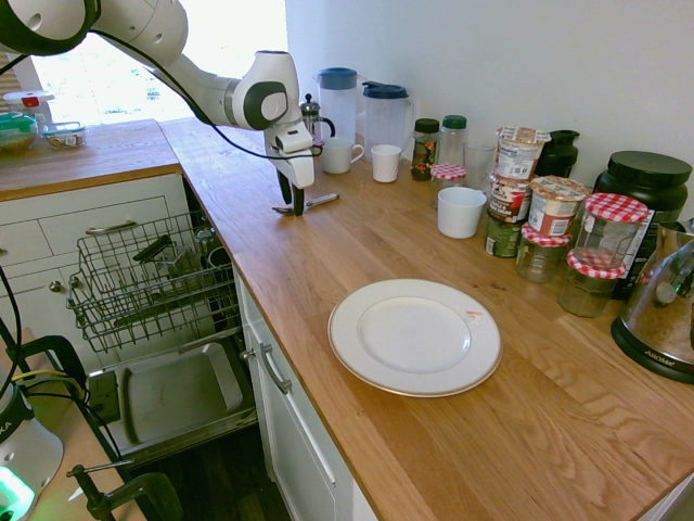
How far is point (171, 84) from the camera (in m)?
0.719
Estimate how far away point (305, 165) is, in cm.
85.0
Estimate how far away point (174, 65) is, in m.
0.699
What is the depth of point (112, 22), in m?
0.510
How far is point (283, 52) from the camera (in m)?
0.781
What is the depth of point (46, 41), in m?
0.405
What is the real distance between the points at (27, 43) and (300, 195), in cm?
57.4
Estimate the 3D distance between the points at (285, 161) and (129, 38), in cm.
39.5
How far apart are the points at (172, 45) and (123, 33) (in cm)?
6.3
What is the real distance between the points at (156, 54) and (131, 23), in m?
0.053
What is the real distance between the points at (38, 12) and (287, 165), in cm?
52.5
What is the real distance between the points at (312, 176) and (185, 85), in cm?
28.5
